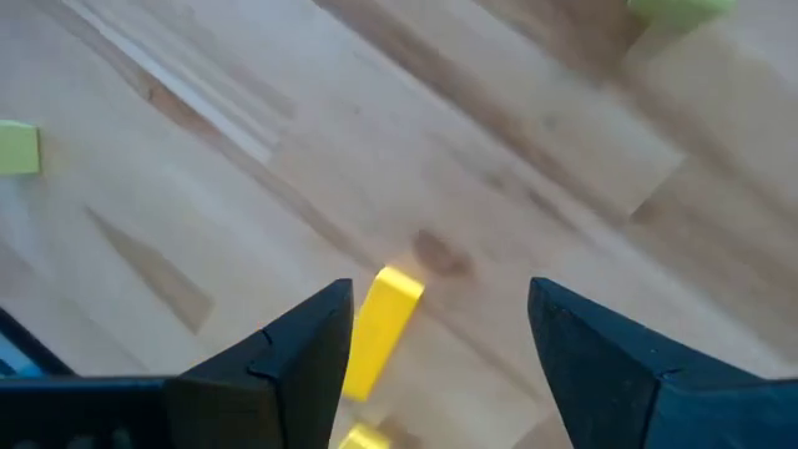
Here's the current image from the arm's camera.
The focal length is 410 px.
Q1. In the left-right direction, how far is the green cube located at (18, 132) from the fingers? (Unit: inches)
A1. 10.2 in to the left.

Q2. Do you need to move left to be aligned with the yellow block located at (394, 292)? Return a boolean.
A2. True

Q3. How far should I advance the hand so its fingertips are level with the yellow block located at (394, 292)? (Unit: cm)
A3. About 8.8 cm.

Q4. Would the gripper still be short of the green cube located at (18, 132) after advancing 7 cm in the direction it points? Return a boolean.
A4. True

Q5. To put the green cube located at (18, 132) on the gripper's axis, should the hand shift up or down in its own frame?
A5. Up.

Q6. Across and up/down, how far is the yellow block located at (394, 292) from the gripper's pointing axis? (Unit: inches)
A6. 0.7 in to the left / 2.0 in down.

